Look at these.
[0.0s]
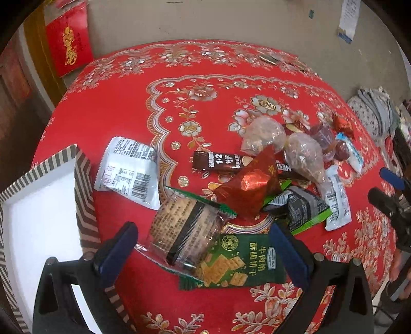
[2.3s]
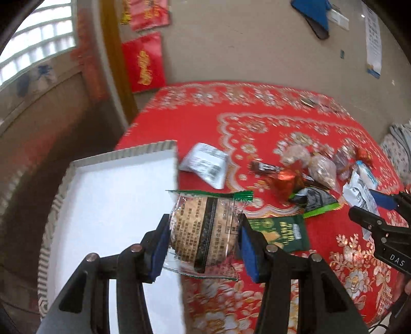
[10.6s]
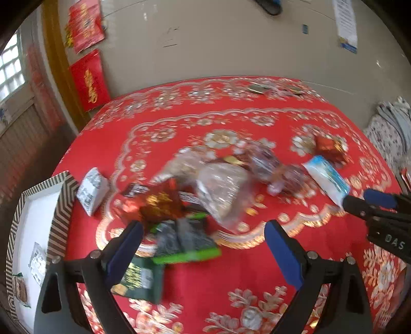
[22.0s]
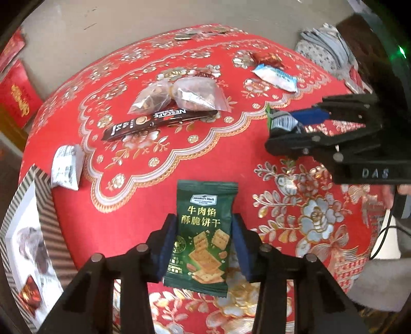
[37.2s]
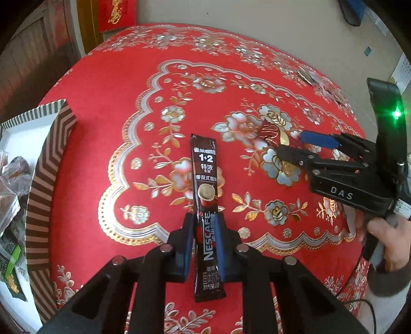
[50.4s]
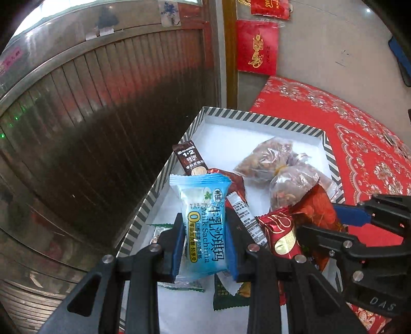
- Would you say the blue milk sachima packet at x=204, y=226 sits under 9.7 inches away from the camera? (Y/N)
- Y
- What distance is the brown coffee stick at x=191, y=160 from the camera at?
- 7 inches
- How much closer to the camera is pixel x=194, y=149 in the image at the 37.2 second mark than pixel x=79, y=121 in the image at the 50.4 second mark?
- 2 inches
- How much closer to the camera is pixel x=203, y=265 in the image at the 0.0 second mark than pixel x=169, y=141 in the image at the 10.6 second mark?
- 6 inches
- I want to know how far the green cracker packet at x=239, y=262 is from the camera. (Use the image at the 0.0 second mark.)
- 4 inches
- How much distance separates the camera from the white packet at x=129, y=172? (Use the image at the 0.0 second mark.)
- 5 inches
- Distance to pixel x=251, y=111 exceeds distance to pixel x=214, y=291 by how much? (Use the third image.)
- 8 inches
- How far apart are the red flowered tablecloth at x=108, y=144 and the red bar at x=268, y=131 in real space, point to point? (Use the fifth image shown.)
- 7 inches
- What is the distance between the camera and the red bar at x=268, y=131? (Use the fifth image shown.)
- 7 inches
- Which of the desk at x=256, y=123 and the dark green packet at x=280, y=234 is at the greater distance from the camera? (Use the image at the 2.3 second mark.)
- the desk
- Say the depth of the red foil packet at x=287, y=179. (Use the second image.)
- 7 inches
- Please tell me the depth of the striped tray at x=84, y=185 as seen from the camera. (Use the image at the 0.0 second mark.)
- 5 inches
